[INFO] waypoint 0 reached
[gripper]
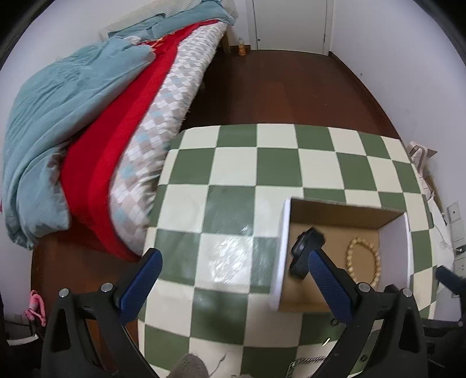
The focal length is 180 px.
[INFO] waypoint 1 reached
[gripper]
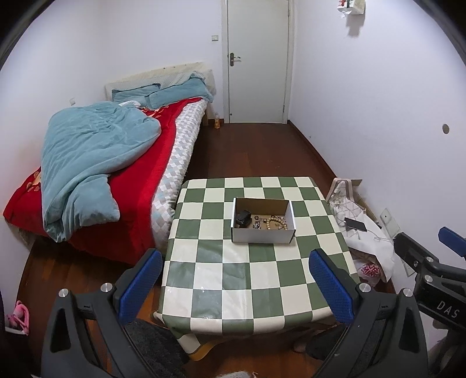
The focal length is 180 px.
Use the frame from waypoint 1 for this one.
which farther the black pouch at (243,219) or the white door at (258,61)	The white door
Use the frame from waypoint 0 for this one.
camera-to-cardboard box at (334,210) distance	18.8 cm
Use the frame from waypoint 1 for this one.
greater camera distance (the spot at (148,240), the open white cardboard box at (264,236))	The spot at (148,240)
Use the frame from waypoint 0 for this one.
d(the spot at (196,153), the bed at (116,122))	24.1 cm
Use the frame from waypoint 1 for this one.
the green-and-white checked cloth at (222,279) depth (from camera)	43.0 cm
